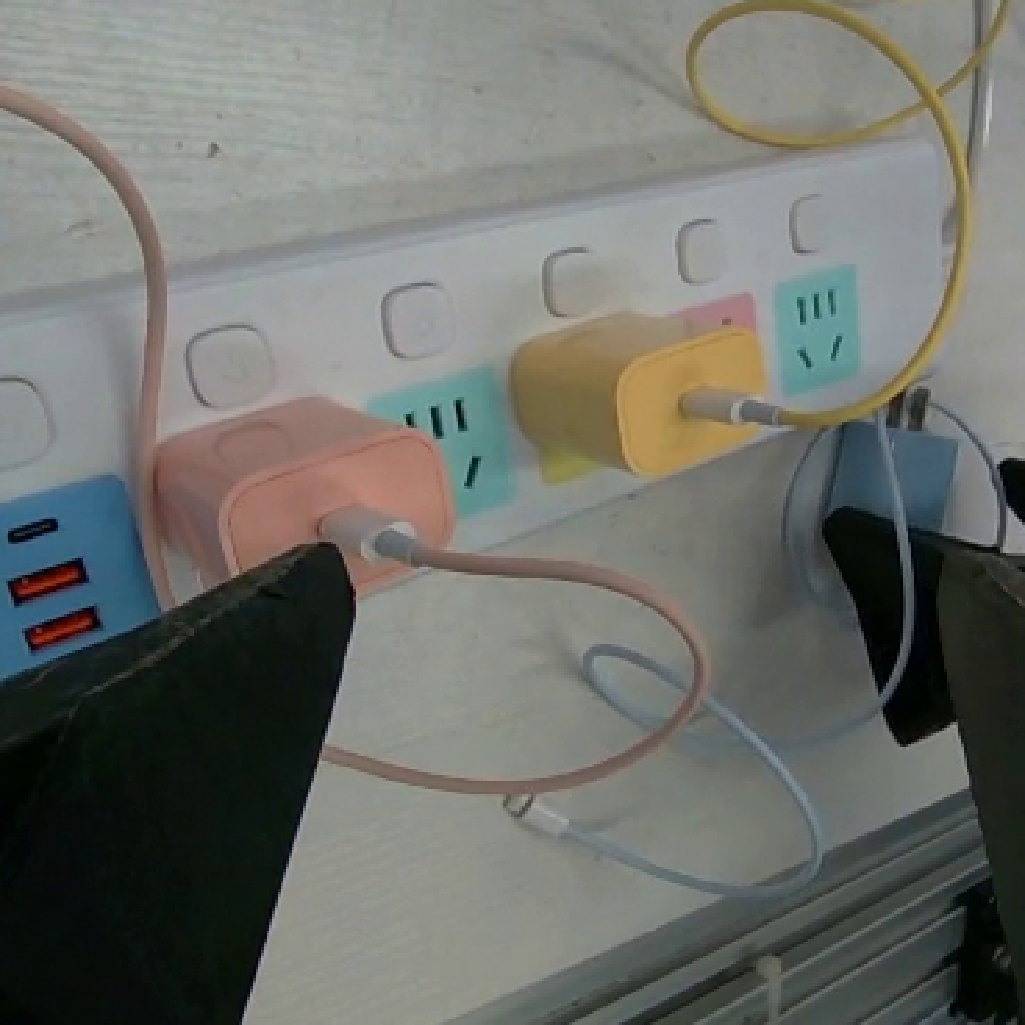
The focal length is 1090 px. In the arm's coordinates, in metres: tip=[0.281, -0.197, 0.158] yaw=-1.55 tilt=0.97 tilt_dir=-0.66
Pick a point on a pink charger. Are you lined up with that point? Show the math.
Pink charger: pixel (245, 484)
Spot straight below the gripper: (401, 493)
Offset right in the image ≈ -0.027 m
Offset up in the image ≈ 0.006 m
Image right, in the arm's axes = (cos(yaw), sin(yaw)) = (cos(-1.55), sin(-1.55)) = (0.021, -1.000)
Image up, in the arm's axes = (-sin(yaw), cos(yaw)) = (1.000, 0.021)
Move = offset right * image right + offset up * image up = -0.027 * (0.021, -1.000) + 0.006 * (1.000, 0.021) = (0.005, 0.027) m
New position = tip + move = (0.281, -0.197) + (0.005, 0.027) = (0.286, -0.170) m
Length of the move = sqrt(0.005^2 + 0.027^2) = 0.027 m
Lined up (within 0.02 m)? 0.027 >= 0.02, so no
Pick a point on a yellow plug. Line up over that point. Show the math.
Yellow plug: pixel (598, 387)
Spot straight below the gripper: (401, 493)
Offset right in the image ≈ 0.049 m
Offset up in the image ≈ 0.015 m
Image right, in the arm's axes = (cos(yaw), sin(yaw)) = (cos(-1.55), sin(-1.55)) = (0.021, -1.000)
Image up, in the arm's axes = (-sin(yaw), cos(yaw)) = (1.000, 0.021)
Move = offset right * image right + offset up * image up = 0.049 * (0.021, -1.000) + 0.015 * (1.000, 0.021) = (0.016, -0.049) m
New position = tip + move = (0.281, -0.197) + (0.016, -0.049) = (0.297, -0.246) m
Length of the move = sqrt(0.016^2 + (-0.049)^2) = 0.052 m
Already lined up (within 0.02 m)? 0.052 >= 0.02, so no
